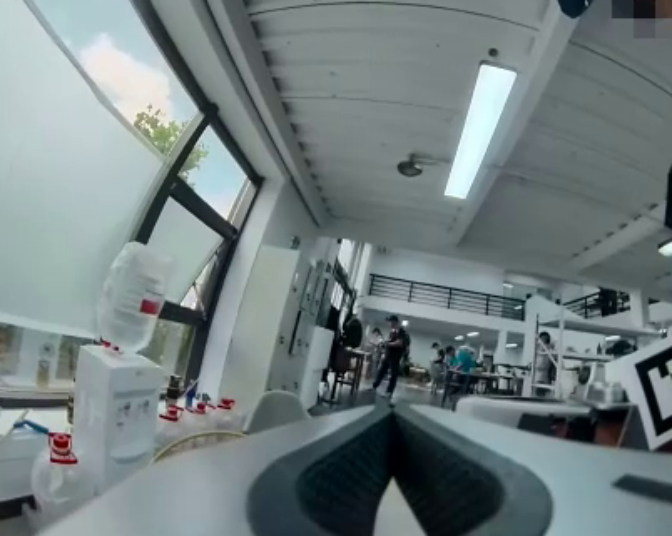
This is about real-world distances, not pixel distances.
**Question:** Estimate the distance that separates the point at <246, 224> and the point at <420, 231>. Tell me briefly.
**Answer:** About 7.3 feet.

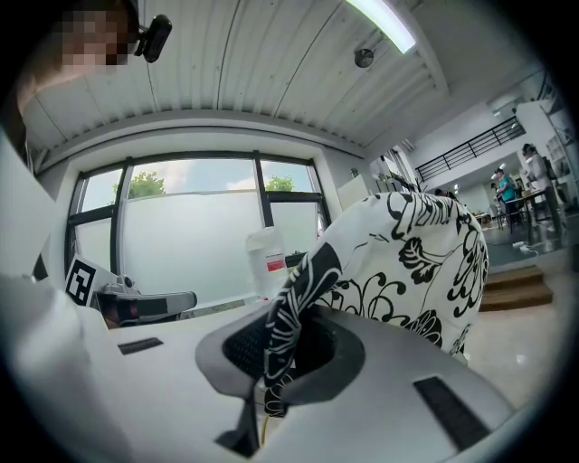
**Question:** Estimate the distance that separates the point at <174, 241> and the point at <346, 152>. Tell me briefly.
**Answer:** About 9.5 feet.

